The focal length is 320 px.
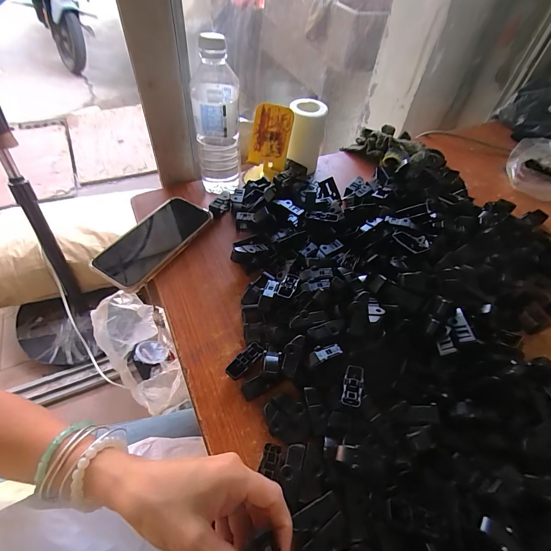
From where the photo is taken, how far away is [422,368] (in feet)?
1.101

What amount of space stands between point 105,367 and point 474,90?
135.7cm

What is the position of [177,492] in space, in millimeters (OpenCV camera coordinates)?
(-67, 147, 214)

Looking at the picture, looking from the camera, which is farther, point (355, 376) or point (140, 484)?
point (355, 376)

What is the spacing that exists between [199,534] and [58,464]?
5.03 inches

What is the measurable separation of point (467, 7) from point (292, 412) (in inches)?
32.94

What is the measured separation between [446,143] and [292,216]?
0.467m

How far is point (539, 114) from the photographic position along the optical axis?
724mm

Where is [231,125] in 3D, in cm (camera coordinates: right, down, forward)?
(-6.2, -21.4, 45.2)

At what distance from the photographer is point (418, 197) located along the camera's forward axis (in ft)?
1.728

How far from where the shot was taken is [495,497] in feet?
0.868

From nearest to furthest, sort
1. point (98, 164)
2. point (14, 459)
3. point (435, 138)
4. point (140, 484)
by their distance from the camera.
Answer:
point (140, 484) → point (14, 459) → point (435, 138) → point (98, 164)

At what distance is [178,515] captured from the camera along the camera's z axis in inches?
8.17

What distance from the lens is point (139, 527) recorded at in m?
0.209

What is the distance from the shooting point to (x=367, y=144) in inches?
24.71

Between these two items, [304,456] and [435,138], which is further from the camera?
[435,138]

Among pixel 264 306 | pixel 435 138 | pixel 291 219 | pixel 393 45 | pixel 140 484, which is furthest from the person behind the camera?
pixel 393 45

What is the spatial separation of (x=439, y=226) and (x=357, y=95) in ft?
3.852

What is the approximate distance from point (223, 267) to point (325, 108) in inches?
12.73

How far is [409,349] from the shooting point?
0.343 meters

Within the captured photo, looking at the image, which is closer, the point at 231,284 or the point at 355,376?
the point at 355,376

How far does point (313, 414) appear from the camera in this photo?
12.08 inches

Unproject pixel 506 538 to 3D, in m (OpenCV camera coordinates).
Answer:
(0.180, 0.204, 0.246)
